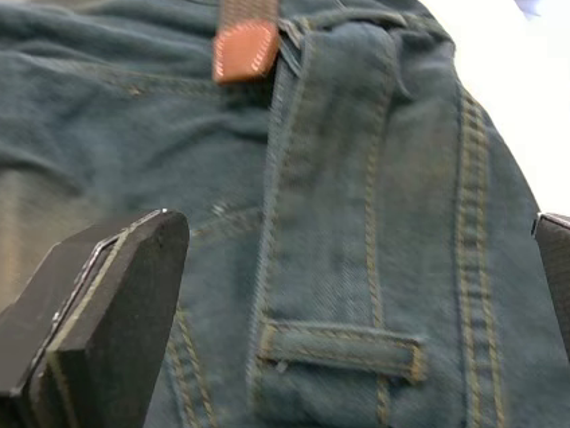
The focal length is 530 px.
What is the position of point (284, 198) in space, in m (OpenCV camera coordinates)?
(0.000, -0.006, 0.205)

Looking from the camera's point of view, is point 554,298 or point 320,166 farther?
point 320,166

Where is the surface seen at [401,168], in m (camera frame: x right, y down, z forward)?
(0.049, -0.019, 0.222)

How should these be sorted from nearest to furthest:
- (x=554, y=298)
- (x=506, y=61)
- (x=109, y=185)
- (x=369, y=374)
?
(x=554, y=298) < (x=369, y=374) < (x=109, y=185) < (x=506, y=61)

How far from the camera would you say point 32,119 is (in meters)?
0.225

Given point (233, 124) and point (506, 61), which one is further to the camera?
point (506, 61)

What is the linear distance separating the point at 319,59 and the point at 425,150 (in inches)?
2.36

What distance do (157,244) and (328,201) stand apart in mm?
129

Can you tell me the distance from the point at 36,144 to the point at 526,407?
200mm

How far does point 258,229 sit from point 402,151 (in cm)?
7.3

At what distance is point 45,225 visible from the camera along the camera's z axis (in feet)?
0.645

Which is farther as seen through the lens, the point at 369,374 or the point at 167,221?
the point at 369,374

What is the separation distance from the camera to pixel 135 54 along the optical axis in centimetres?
26.0

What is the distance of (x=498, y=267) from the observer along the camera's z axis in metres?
0.195

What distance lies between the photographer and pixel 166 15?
0.288 metres

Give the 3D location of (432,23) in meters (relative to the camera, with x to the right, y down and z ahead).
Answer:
(0.077, -0.100, 0.271)

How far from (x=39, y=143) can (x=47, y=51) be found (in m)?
0.069

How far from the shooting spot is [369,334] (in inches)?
6.84

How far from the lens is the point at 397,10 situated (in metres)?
0.273

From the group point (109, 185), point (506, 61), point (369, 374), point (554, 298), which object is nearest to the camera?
point (554, 298)

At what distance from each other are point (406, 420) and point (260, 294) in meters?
0.062

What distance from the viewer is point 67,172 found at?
20.9 cm

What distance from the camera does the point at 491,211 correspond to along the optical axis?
0.213 metres
